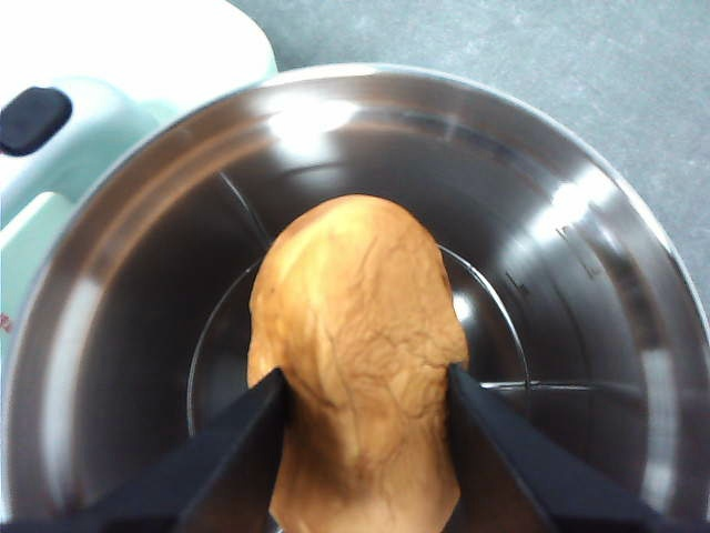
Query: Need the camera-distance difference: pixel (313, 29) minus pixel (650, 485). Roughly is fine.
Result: 182 millimeters
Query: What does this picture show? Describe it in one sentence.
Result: A dark two-fingered gripper holds a lumpy orange-brown object that looks like a potato over a shiny metal pot, with a pale green and white item beside it on a grey surface.
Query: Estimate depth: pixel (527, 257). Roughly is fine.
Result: 149 millimeters
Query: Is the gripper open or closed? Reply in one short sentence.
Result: It is partly open, with its fingers closed around an object.
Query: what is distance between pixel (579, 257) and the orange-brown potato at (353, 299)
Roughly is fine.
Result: 68 millimeters
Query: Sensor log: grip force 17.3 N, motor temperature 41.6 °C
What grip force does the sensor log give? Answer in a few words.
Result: 17.3 N
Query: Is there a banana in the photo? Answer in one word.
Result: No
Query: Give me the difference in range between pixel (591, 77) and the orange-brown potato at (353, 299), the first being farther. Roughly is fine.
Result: 195 millimeters
